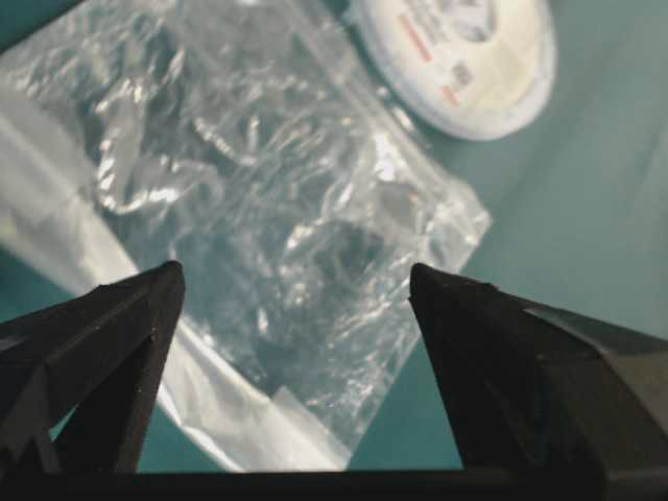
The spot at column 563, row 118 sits 46.4 cm from the camera.
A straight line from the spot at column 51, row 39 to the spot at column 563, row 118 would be 34.2 cm long.
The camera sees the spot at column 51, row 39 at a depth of 26.0 cm.
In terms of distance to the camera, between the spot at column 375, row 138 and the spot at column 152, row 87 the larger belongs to the spot at column 375, row 138.
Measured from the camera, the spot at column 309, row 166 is 32.6 cm away.
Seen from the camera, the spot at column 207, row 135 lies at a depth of 29.5 cm.
